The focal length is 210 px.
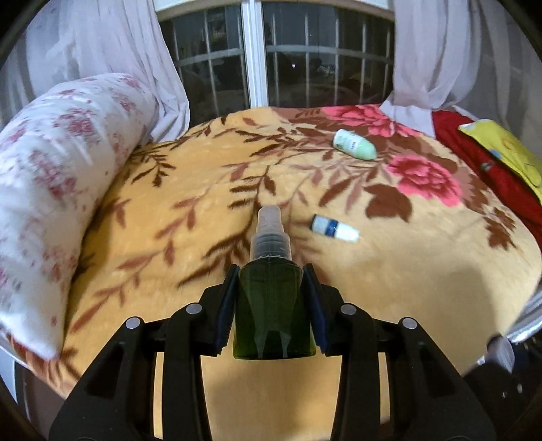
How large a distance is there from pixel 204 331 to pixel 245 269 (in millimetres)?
39

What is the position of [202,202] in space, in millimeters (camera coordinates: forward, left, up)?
(308, 108, 28)

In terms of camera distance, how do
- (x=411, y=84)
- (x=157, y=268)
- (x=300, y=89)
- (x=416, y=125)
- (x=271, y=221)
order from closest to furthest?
(x=271, y=221) < (x=157, y=268) < (x=411, y=84) < (x=416, y=125) < (x=300, y=89)

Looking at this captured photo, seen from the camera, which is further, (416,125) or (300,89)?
(300,89)

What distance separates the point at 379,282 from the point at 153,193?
1.203 ft

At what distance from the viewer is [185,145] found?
1.533 ft

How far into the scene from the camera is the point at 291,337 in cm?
7.9

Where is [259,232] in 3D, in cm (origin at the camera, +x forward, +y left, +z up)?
(11.3, 0.7, -0.6)

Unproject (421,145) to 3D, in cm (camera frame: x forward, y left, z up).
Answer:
(45.2, -42.4, 21.4)

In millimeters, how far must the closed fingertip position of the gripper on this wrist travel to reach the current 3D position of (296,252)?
119

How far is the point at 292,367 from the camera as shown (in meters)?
0.136

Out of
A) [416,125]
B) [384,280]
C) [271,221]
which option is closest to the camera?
[271,221]

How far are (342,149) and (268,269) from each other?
1.270ft

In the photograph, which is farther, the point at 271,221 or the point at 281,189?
the point at 281,189

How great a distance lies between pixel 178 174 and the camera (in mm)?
377

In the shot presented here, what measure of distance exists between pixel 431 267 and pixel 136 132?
62.1 centimetres

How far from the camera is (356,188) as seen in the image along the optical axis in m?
0.327

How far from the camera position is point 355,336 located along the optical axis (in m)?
0.061

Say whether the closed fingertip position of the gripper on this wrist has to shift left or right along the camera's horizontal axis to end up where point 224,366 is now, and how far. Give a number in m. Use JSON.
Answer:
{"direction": "left", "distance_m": 0.040}

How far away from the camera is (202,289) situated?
202mm

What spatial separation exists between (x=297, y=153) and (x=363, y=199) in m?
0.171

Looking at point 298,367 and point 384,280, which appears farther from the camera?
point 384,280

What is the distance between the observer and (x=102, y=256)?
0.242 meters

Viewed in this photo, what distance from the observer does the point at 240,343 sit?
0.083m

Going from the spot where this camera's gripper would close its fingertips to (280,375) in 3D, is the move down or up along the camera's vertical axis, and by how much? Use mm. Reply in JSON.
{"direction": "down", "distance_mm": 88}

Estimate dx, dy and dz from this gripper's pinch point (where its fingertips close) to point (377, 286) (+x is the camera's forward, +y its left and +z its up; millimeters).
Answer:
(57, -108, -34)

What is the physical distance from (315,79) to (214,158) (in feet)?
1.642
